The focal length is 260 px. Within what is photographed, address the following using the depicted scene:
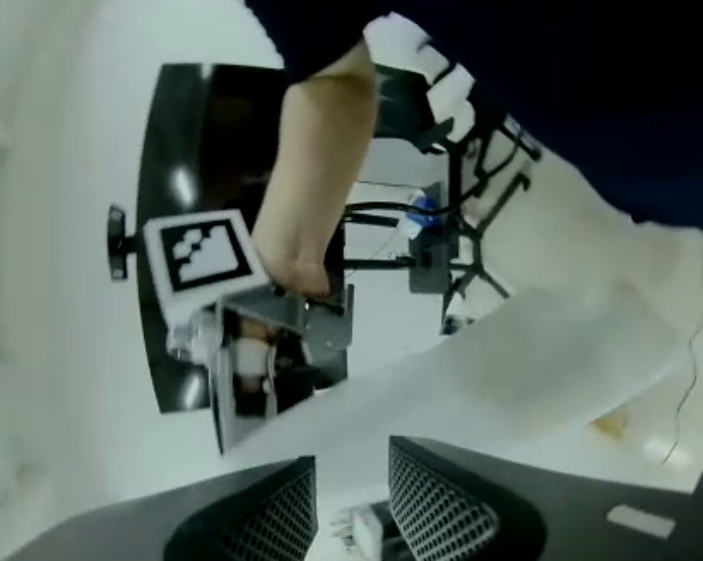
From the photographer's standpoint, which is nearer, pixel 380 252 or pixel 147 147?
pixel 147 147

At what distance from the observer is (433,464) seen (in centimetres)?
7.0

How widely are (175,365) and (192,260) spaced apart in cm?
79.3

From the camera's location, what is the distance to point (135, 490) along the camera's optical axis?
93.9 cm

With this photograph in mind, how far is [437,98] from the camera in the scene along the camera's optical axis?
117.2 centimetres

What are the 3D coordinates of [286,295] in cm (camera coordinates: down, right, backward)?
(0.9, -4.4, -17.2)

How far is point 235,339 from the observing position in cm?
14.9

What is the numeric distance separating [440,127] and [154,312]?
123.0 cm

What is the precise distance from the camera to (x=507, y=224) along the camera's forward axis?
1.310 meters

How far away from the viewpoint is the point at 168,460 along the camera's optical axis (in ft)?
3.387

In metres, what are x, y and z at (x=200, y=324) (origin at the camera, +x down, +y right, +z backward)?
(0.028, -0.103, -0.160)

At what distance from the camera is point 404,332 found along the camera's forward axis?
1557mm

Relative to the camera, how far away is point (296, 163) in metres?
0.218

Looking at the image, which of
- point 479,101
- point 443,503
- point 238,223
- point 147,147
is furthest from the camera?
point 479,101

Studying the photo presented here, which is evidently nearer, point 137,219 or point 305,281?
point 305,281

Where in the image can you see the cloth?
(520,375)

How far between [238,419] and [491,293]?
4.799 feet

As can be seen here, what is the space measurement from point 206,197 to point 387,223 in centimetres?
76.2
